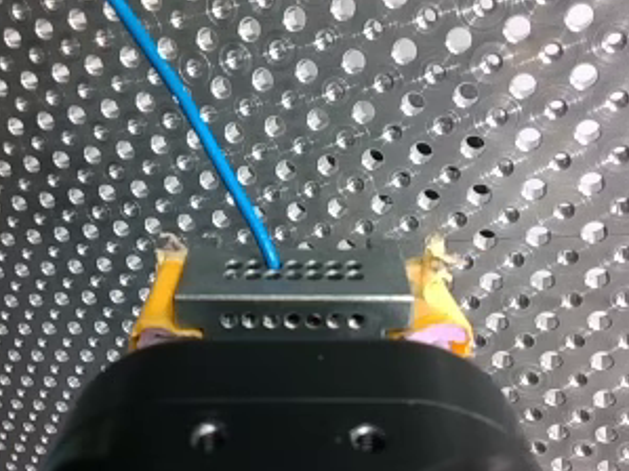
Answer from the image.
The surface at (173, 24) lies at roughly 0.264 m from the camera.
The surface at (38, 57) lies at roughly 0.296 m from the camera.
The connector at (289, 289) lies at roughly 0.111 m from the camera.
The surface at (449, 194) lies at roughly 0.260 m from the camera.
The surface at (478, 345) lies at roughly 0.288 m from the camera.
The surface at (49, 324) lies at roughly 0.382 m from the camera.
